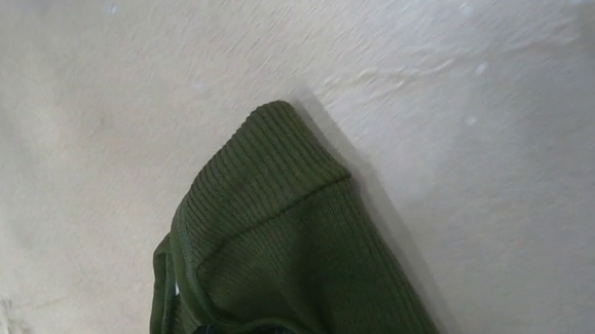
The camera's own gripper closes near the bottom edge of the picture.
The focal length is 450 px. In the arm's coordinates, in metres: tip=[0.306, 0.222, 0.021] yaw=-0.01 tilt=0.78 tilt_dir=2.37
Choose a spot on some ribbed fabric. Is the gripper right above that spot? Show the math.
Ribbed fabric: at (273, 255)
Going straight down, the gripper lands at: (247, 329)
Offset right in the image ≈ 0.009 m
Offset up in the image ≈ 0.027 m
Image right, in the arm's axes = (cos(yaw), sin(yaw)) = (cos(-0.01), sin(-0.01)) = (1.000, -0.010)
Image up, in the arm's axes = (-sin(yaw), cos(yaw)) = (0.010, 1.000)
Move = offset right * image right + offset up * image up = 0.009 * (1.000, -0.010) + 0.027 * (0.010, 1.000) = (0.009, 0.027) m
Target = tip + move = (0.306, 0.222) + (0.009, 0.027) = (0.315, 0.249) m
Length of the move = sqrt(0.009^2 + 0.027^2) = 0.028 m
Lined up (within 0.02 m)? 0.028 >= 0.02, so no
